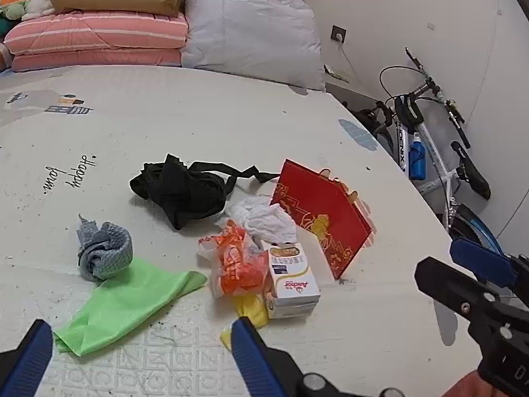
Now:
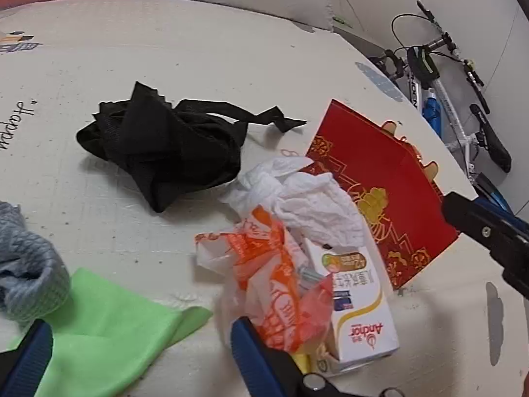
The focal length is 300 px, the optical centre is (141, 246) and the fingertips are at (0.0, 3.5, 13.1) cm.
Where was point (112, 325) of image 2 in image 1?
[151, 284]
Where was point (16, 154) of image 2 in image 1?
[86, 191]
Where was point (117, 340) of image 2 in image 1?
[153, 290]
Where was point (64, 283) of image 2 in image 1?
[131, 253]
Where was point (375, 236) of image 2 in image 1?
[323, 247]
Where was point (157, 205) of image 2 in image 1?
[177, 225]
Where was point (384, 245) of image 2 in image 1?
[328, 251]
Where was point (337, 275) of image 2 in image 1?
[279, 258]
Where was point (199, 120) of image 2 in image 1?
[202, 176]
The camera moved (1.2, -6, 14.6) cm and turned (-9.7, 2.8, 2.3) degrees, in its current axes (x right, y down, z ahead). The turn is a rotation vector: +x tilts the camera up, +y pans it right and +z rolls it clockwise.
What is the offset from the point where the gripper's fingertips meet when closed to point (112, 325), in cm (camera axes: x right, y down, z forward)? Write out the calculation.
Same point in image 1: (151, 284)
Lens distortion: small
Without the rotation = (151, 284) rotated by (9.7, -2.8, -2.3) degrees = (137, 233)
Parallax in y = 233 − 325 = -92 px
Pixels from centre = 233 − 246 = -13 px
Depth = (focal length × move down − pixels from centre × move ahead) / parallax = (300 × (-6) − (-13) × 14.6) / (-92) = (-1800 − (-189.8)) / (-92) = -1610.2 / (-92) = 17.5 cm
Right of the camera = (x − centre x) × depth / focal length = (112 − 141) × 17.5 / 300 = -1.7 cm
Down from the camera = (y − centre y) × depth / focal length = (325 − 246) × 17.5 / 300 = 4.6 cm
Offset = (right, down, depth) − fingertips = (-1.7, 4.6, 17.5) − (0.0, 3.5, 13.1) = (-1.7, 1.1, 4.4) cm
Would closing now pinch that exact spot? no
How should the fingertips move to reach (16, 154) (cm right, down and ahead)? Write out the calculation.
Same point in image 1: (86, 191)
Lens distortion: too large to triangulate
Depth by eye ≈ 25.1 cm
Right of the camera ≈ -11.6 cm
Down from the camera ≈ -8.5 cm
Offset = (right, down, depth) − fingertips = (-11.6, -8.5, 25.1) − (0.0, 3.5, 13.1) = (-11.6, -12.0, 12.0) cm
Would closing now pinch that exact spot? no
